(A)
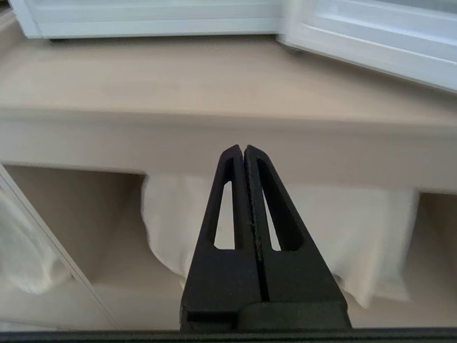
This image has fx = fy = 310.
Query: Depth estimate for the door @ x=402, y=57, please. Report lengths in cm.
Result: 31.0 cm.
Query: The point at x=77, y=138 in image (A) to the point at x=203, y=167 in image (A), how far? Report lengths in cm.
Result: 15.4 cm.
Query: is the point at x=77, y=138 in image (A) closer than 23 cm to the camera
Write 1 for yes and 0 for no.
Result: 0
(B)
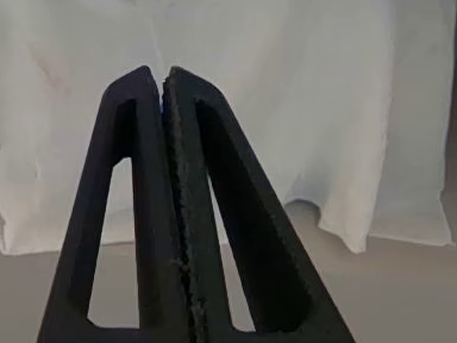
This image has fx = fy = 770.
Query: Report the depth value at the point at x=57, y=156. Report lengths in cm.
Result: 79.0 cm.
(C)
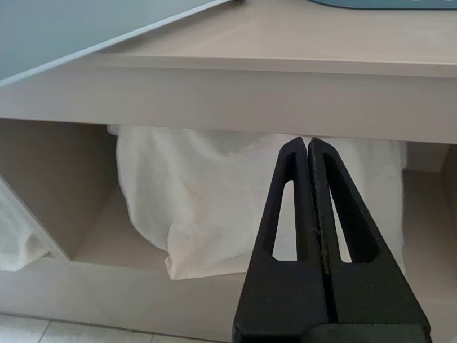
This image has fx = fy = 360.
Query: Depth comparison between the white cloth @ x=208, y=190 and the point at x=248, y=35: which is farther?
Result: The white cloth @ x=208, y=190.
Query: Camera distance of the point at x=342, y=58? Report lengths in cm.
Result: 35.4 cm.
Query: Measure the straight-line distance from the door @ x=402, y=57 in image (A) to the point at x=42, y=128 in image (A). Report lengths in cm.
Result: 40.1 cm.
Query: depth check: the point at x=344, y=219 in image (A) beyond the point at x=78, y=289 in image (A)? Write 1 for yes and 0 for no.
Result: 0
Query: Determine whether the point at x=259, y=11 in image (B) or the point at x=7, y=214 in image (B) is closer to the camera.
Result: The point at x=259, y=11 in image (B).
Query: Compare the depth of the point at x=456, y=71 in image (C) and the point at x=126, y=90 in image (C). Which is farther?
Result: The point at x=126, y=90 in image (C).
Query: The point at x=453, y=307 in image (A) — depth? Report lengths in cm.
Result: 68.0 cm.
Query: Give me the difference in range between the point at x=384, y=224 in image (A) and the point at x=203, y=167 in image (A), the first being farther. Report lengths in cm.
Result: 17.4 cm.
